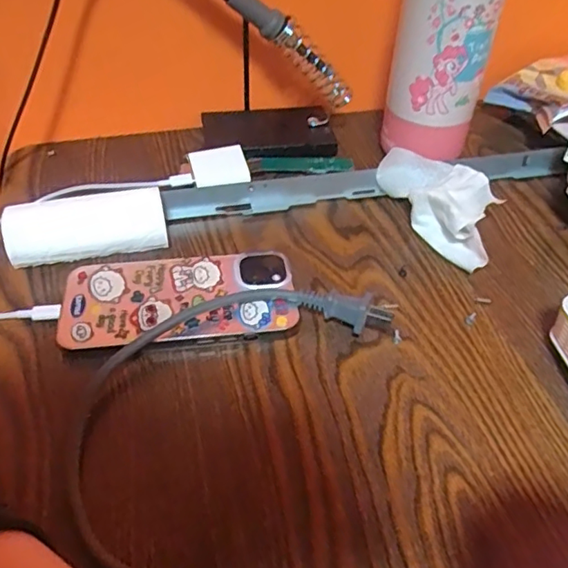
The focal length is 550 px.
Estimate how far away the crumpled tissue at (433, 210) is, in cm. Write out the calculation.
Edges: (385, 156), (488, 260)
Actual size across the view ≈ 11.1 cm
Size in pixels = √((488 − 385)² + (260 − 156)²) = 146 px
Depth = focal length × actual size ÷ size in pixels = 550 × 11.1 ÷ 146 = 41.8 cm
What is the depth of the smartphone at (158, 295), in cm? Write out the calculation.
Edges: (61, 307), (293, 288)
Actual size across the view ≈ 15.0 cm
Size in pixels = √((293 − 61)² + (307 − 288)²) = 233 px
Depth = focal length × actual size ÷ size in pixels = 550 × 15.0 ÷ 233 = 35.4 cm
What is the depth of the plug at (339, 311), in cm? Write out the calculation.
Edges: (293, 302), (393, 316)
Actual size across the view ≈ 6.2 cm
Size in pixels = √((393 − 293)² + (316 − 302)²) = 101 px
Depth = focal length × actual size ÷ size in pixels = 550 × 6.2 ÷ 101 = 33.8 cm
